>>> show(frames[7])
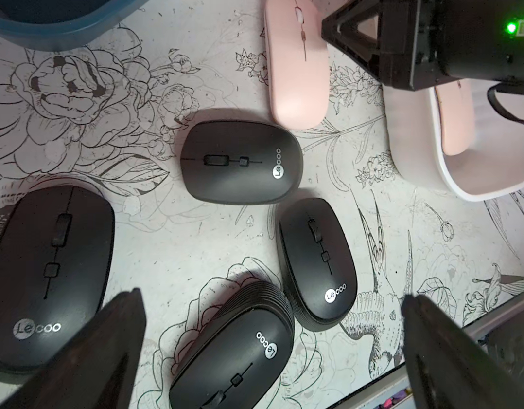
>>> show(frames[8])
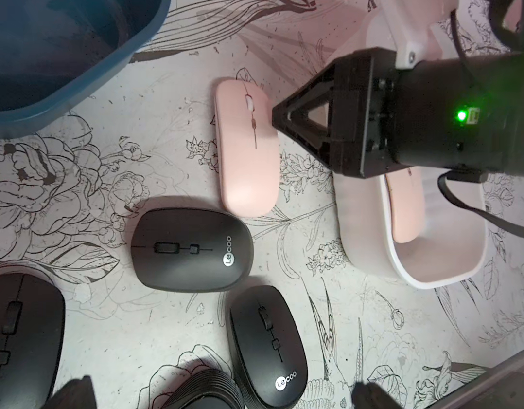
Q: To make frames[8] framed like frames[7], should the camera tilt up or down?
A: Down.
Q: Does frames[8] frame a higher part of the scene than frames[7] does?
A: Yes.
